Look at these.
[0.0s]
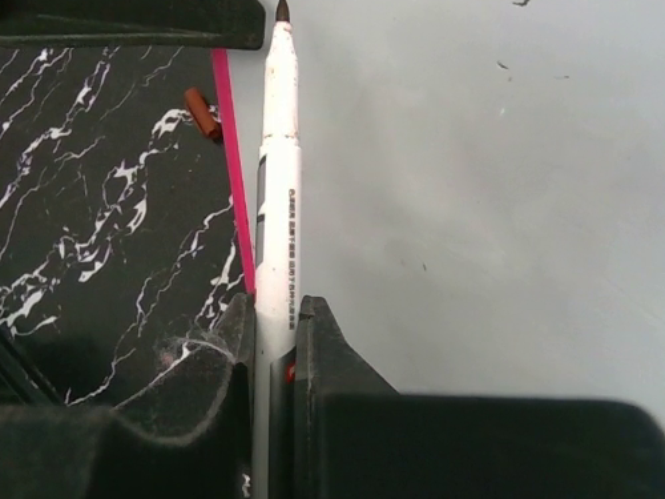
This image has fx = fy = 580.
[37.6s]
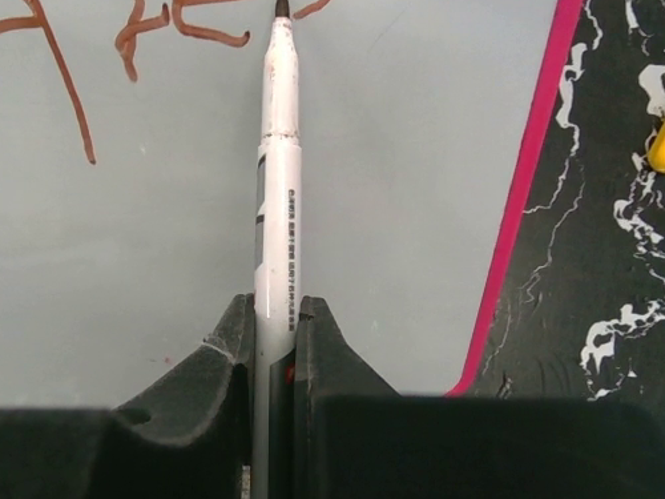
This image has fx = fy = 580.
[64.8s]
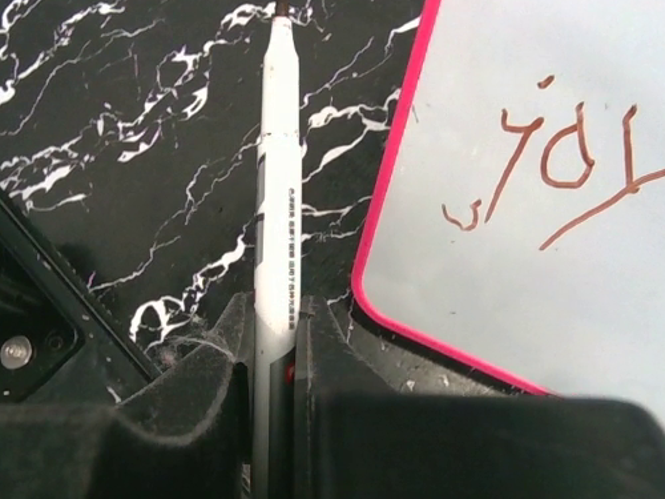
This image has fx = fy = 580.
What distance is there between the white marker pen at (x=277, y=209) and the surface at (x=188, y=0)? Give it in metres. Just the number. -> 0.356
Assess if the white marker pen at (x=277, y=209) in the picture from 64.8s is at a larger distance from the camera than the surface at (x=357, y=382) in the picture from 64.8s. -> Yes
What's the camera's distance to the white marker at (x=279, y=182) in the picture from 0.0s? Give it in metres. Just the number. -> 0.126
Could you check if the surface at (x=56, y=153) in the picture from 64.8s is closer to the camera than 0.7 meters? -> Yes
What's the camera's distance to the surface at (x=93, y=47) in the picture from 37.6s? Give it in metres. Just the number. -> 0.133
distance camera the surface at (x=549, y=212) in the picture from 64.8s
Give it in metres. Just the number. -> 0.244
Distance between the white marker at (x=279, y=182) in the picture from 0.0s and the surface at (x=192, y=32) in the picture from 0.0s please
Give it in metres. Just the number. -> 0.067
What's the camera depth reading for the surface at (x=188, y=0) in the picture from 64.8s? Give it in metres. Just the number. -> 0.421
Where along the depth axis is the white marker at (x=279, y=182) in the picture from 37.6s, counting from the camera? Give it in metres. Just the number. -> 0.124
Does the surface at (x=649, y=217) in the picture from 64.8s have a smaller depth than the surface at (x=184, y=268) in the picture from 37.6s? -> No
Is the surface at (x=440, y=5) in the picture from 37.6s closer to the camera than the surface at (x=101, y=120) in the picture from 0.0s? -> Yes
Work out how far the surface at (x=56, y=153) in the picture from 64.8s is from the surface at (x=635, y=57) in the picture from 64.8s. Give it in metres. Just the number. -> 0.349
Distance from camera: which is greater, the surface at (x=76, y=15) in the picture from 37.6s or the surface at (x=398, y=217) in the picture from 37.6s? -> surface at (x=398, y=217) in the picture from 37.6s
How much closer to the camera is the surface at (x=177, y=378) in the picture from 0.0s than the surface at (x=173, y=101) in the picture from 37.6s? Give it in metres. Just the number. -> 0.057
